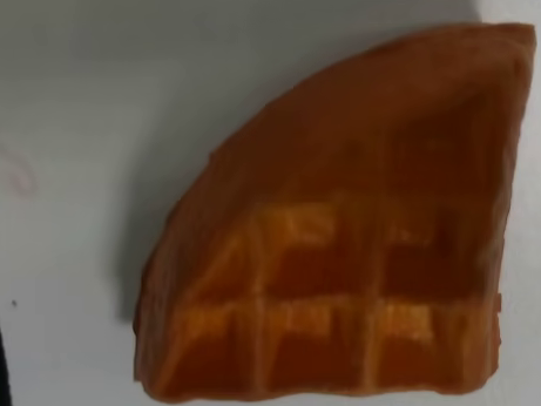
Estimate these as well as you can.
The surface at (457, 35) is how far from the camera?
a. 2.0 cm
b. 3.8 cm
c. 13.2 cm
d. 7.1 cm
c
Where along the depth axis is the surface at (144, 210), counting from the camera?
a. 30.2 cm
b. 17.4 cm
b
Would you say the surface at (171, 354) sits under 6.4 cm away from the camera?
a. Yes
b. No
b
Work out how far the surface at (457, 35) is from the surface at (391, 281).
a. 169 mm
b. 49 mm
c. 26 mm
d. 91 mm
b
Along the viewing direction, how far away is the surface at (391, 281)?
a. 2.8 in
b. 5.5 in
b
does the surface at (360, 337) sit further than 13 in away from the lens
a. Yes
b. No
b
